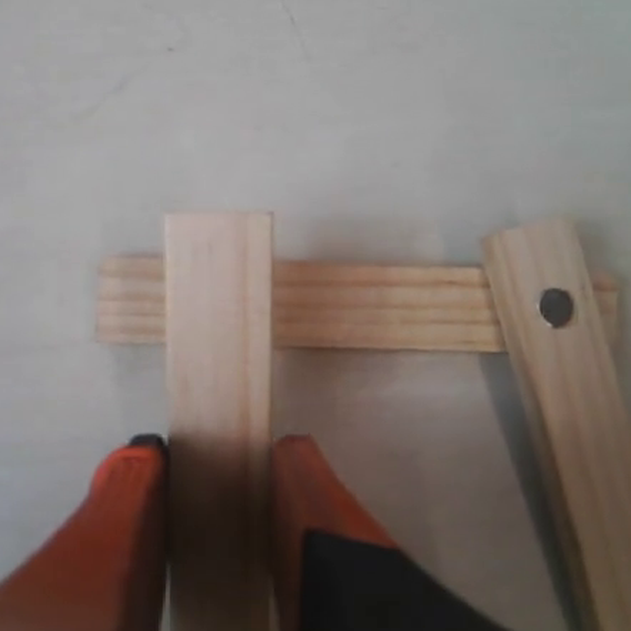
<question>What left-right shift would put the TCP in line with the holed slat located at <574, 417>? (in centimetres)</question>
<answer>6.6 cm right.</answer>
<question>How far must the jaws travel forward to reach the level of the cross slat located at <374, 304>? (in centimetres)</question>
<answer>Roughly 3.3 cm.</answer>
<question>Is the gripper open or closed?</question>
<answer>Closed on a wooden slat</answer>
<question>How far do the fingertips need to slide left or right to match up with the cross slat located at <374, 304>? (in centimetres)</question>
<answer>3.1 cm right.</answer>
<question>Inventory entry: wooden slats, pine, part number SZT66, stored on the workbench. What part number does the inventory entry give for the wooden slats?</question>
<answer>The part number given is SZT66.</answer>
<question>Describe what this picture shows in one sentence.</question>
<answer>An orange and black gripper holds a wooden slat over another slat lying on a pale surface, with a third slat marked by a dark round spot at the right.</answer>
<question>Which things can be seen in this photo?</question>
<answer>Three wooden slats, gripper fingers, pale surface</answer>
